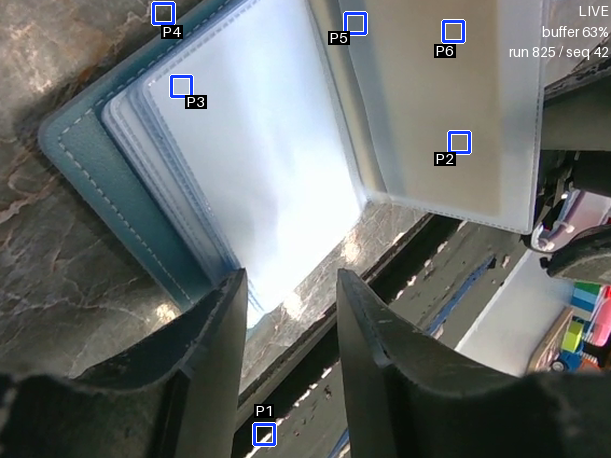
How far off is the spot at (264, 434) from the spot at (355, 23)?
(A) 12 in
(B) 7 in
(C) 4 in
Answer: (B)
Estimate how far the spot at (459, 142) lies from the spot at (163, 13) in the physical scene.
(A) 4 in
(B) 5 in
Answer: (A)
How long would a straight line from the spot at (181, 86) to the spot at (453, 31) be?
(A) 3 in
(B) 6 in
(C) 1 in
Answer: (A)
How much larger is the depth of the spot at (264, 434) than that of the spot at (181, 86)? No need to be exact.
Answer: 4 in.
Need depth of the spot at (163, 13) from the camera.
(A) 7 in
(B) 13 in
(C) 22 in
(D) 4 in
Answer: (D)
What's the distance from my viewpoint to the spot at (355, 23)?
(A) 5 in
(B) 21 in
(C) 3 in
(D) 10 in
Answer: (A)
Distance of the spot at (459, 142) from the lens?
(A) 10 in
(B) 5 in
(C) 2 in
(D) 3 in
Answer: (B)
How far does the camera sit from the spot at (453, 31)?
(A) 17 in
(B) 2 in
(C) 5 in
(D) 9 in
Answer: (C)
